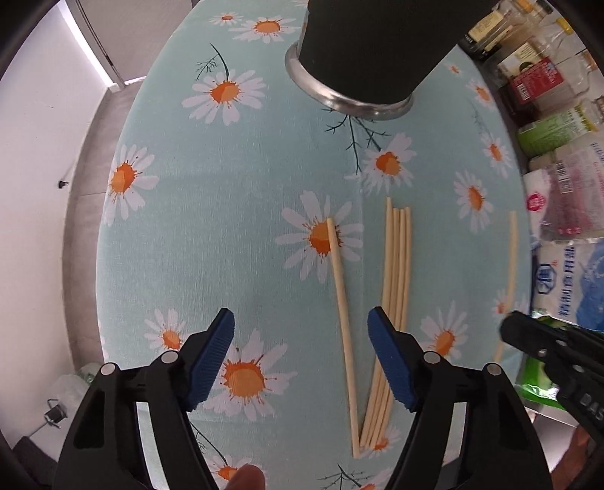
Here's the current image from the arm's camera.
Give the depth of the tablecloth at <227, 207> relative to the camera.
(A) 135 mm
(B) 263 mm
=> A
Which is the more distant of pixel <449, 338> and pixel <244, 290>?
(A) pixel <244, 290>
(B) pixel <449, 338>
=> B
the depth at the single chopstick at <342, 302>?
(A) 69 mm
(B) 141 mm
(C) 289 mm
=> B
Camera distance of pixel <218, 101>?
(A) 223 mm
(B) 137 mm
=> B
